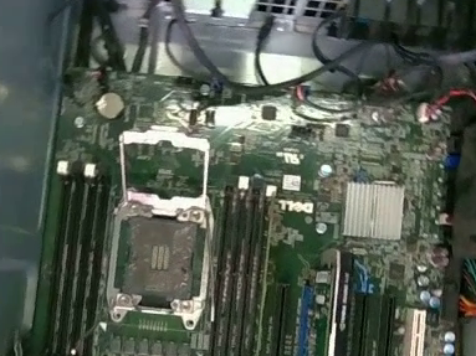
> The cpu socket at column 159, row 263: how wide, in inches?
3.0 in
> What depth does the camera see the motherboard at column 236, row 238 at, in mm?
375 mm
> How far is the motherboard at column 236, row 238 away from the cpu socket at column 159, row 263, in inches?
2.4 in
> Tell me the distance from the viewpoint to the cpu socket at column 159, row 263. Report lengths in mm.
376 mm
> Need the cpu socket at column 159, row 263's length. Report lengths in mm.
136 mm
